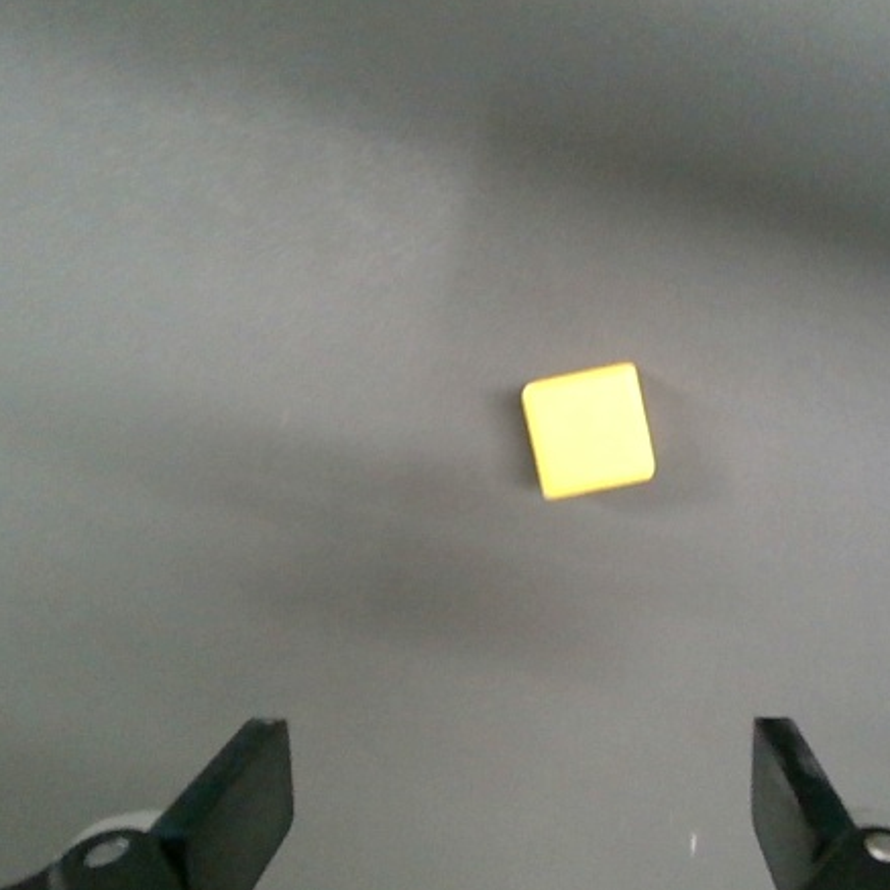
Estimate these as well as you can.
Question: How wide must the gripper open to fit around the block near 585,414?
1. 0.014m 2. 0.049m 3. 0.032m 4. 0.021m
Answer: 2

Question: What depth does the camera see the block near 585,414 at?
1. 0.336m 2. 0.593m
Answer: 1

